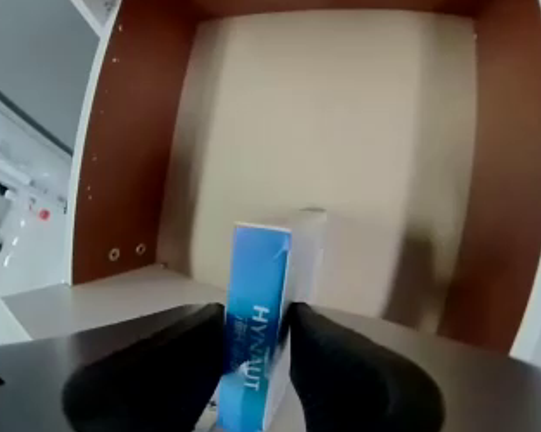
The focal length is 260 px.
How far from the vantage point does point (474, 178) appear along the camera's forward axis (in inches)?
6.99

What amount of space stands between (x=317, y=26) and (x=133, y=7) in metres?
0.171

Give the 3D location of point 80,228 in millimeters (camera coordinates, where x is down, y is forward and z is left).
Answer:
(15, 189, 157)

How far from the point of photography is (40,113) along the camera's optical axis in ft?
1.323

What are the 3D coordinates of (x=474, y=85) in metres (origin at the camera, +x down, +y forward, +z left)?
(-0.104, 0.175, -0.177)

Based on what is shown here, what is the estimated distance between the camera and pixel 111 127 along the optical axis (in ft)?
0.624

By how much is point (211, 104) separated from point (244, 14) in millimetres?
106

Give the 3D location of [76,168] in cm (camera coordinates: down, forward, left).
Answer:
(-3.4, 17.6, 15.5)

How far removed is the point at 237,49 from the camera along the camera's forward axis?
0.771 ft

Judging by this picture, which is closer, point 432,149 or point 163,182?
point 432,149

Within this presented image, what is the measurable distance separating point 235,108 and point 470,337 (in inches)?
10.54

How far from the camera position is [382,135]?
8.19 inches

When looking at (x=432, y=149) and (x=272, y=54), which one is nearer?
(x=432, y=149)

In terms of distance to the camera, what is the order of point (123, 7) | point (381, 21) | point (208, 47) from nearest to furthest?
point (123, 7) → point (381, 21) → point (208, 47)

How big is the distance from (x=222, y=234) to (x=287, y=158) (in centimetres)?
9.9

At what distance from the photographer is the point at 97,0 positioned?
0.142 metres

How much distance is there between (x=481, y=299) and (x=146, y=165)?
0.957 feet

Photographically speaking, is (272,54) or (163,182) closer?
(272,54)

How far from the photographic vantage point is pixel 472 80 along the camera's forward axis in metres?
0.175

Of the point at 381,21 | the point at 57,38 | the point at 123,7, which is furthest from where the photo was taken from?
the point at 57,38

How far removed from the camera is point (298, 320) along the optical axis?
102 mm

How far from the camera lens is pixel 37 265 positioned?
97.0 centimetres

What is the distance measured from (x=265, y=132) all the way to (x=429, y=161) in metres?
0.149
